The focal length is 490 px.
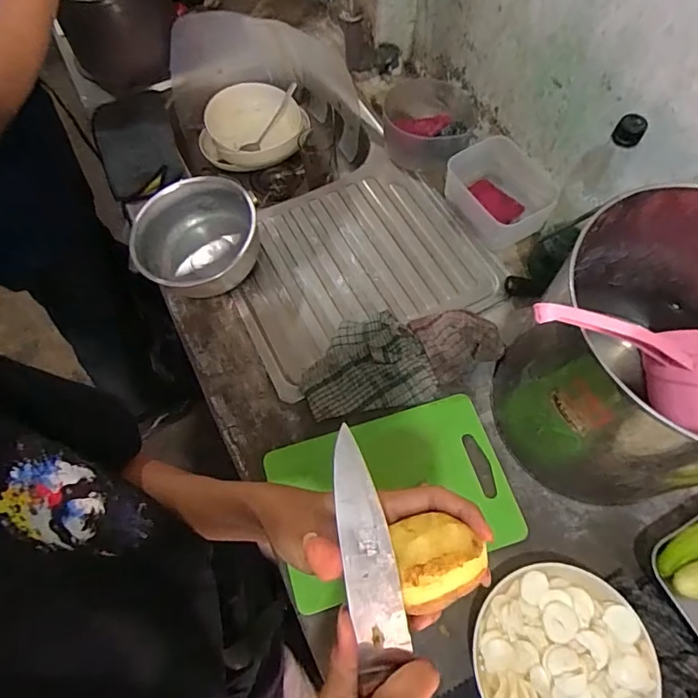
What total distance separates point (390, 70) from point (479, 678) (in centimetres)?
97.0

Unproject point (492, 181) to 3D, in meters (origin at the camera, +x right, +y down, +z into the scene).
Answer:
(0.242, -0.282, 0.820)

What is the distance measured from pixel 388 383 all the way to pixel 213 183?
403mm

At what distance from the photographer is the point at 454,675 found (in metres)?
0.55

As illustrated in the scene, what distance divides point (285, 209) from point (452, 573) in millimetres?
675

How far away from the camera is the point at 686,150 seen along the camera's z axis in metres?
0.55

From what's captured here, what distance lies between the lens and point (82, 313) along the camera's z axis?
103.8 cm

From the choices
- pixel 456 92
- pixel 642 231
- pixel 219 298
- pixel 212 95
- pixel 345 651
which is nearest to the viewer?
pixel 345 651

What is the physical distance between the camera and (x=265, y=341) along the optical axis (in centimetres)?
71.8

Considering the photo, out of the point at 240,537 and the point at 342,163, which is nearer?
the point at 240,537

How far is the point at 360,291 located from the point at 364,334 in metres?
0.08

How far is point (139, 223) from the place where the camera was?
2.469 ft

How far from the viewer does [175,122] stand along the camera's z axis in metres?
0.96

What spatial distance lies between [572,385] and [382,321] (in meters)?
0.30

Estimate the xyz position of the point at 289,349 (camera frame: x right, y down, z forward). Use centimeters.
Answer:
(-8.8, 0.0, 71.3)

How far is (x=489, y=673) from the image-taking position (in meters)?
0.52

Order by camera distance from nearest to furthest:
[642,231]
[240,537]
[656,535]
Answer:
[240,537], [642,231], [656,535]

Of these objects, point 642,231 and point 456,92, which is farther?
point 456,92

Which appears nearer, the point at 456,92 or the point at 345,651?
the point at 345,651

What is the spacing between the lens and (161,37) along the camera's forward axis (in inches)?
34.12

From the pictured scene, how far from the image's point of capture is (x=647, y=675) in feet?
1.69

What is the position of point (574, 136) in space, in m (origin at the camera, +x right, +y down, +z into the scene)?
(0.315, -0.297, 0.681)

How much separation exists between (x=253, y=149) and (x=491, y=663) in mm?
908
